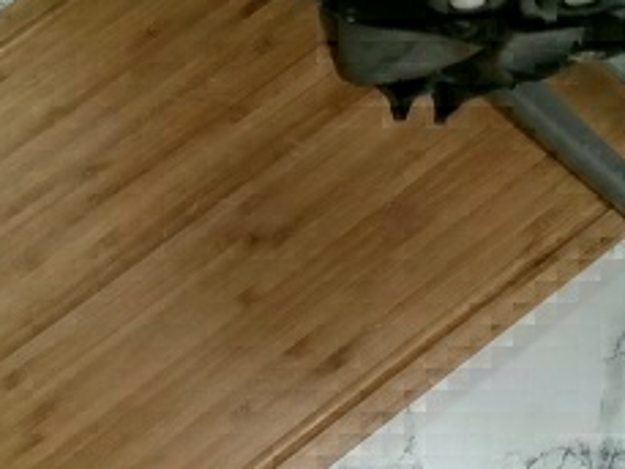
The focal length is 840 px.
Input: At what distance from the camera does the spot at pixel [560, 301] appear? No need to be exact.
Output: I'd estimate 0.42 m.
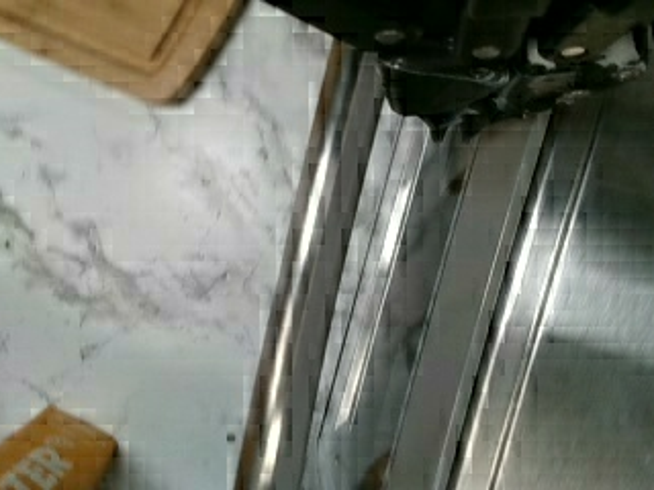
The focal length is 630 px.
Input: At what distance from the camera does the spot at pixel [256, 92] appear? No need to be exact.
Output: I'd estimate 0.39 m.
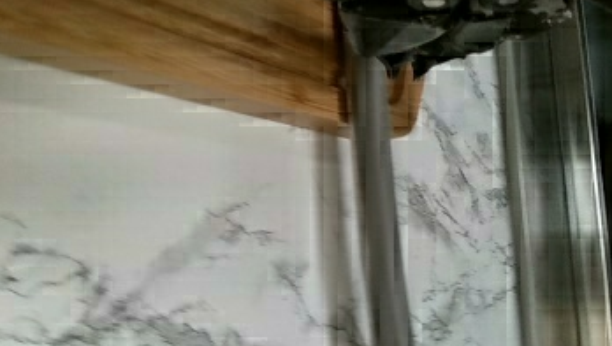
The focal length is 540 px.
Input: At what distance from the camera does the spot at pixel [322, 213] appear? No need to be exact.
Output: I'd estimate 0.24 m.
